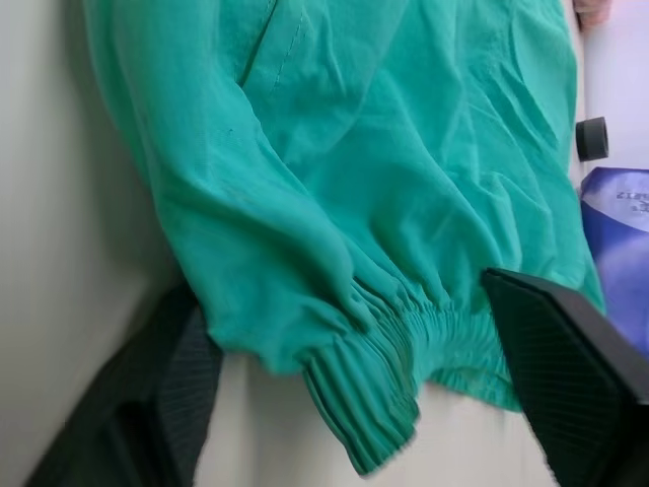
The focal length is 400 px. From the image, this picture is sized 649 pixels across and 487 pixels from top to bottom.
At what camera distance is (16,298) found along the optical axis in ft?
0.21

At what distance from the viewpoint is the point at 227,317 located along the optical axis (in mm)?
77

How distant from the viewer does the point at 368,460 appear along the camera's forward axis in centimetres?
9.2

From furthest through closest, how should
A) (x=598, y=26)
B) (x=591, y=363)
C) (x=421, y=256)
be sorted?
(x=598, y=26) → (x=421, y=256) → (x=591, y=363)

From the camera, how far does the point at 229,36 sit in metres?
0.08

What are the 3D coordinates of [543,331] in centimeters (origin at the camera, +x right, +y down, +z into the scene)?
(4.1, 1.6, 7.3)

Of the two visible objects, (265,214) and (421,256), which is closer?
(265,214)

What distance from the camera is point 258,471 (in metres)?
0.09

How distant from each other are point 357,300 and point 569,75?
24.9cm

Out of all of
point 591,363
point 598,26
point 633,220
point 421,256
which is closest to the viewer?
point 591,363

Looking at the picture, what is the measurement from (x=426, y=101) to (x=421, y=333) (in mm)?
79

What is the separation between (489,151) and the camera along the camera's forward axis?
0.17 meters

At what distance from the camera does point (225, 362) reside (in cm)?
8.6

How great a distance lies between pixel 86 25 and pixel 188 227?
38 millimetres

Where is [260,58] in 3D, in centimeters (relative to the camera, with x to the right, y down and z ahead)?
(-1.3, -3.9, 8.5)

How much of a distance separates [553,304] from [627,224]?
0.49m

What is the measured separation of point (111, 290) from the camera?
0.236 ft

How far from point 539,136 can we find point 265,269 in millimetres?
197

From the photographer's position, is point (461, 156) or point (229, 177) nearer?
point (229, 177)

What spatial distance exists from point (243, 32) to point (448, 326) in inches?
4.13

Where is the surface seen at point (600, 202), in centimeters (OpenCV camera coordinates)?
(32.9, -4.9, 46.7)

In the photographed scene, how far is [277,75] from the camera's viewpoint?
3.47 inches
